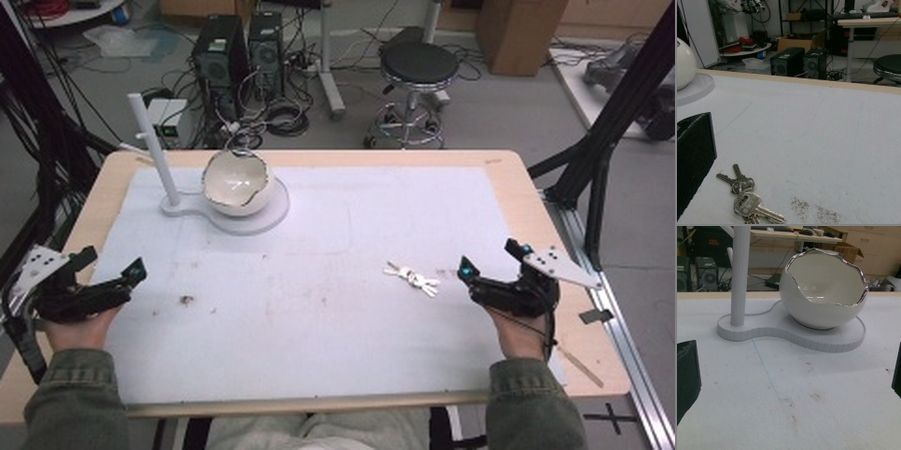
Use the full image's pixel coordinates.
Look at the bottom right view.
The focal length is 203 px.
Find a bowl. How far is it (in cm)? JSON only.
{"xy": [822, 291], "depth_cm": 36.6}
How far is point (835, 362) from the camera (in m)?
0.28
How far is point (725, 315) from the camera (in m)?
0.32
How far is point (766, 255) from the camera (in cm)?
244.0
